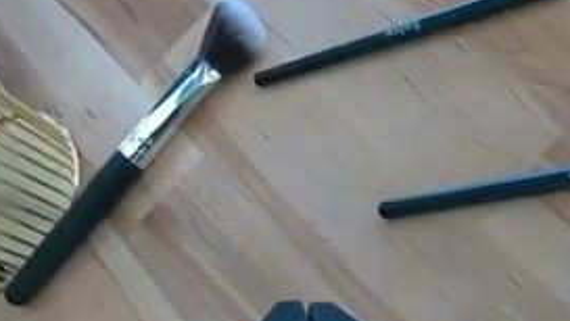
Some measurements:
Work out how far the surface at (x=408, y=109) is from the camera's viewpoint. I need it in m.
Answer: 0.227 metres
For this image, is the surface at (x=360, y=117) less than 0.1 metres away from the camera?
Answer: Nope
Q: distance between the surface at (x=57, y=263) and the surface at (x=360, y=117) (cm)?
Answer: 12.2 centimetres
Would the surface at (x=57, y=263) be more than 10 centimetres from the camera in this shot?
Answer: Yep
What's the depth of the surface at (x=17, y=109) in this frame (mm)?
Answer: 249 millimetres
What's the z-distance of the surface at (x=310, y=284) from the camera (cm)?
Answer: 21.4 centimetres
